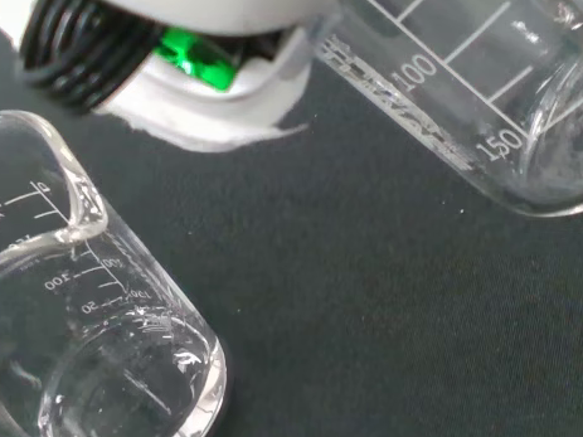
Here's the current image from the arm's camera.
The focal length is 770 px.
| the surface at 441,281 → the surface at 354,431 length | 2.2 inches |
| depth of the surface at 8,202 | 9.1 inches |
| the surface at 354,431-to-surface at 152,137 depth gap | 5.2 inches |
